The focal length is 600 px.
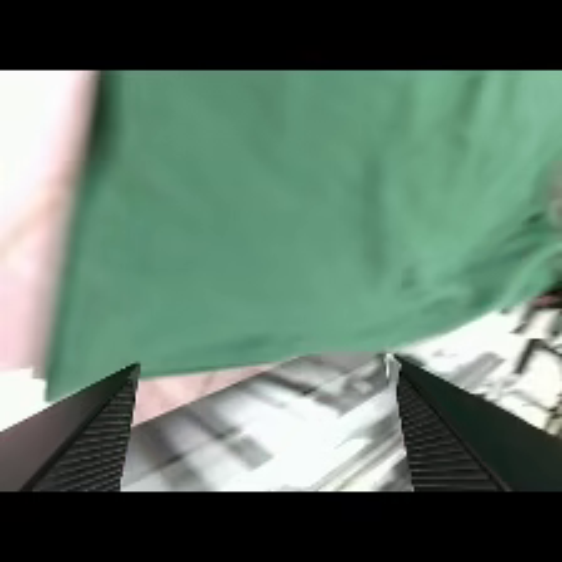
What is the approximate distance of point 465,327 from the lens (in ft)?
2.333

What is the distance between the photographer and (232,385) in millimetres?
401

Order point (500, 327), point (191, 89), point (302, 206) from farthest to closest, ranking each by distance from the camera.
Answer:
point (500, 327) > point (302, 206) > point (191, 89)

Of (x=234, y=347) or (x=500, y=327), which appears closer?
(x=234, y=347)

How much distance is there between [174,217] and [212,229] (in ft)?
0.096

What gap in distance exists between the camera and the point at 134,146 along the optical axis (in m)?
0.243

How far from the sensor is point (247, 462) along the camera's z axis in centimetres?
42.7

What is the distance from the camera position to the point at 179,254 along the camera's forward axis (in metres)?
0.295

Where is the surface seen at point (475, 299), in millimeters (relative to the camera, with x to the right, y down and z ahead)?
(242, 11, 681)

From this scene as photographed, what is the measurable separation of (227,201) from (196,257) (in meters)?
0.032

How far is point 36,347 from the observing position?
10.22 inches

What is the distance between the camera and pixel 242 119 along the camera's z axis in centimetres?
27.7

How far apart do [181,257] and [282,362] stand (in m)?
0.160

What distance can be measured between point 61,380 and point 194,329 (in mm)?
81

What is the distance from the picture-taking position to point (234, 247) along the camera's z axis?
326 mm

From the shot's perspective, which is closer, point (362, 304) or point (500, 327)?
point (362, 304)

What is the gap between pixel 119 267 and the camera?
270 mm

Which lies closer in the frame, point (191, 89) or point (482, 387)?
point (191, 89)

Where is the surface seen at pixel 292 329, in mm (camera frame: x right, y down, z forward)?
(21, 27, 416)

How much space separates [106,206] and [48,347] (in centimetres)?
6.8

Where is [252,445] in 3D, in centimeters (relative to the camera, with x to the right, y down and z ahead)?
(-0.7, 11.1, 43.0)

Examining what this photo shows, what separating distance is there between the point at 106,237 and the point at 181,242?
1.78 inches

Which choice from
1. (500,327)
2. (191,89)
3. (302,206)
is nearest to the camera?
(191,89)
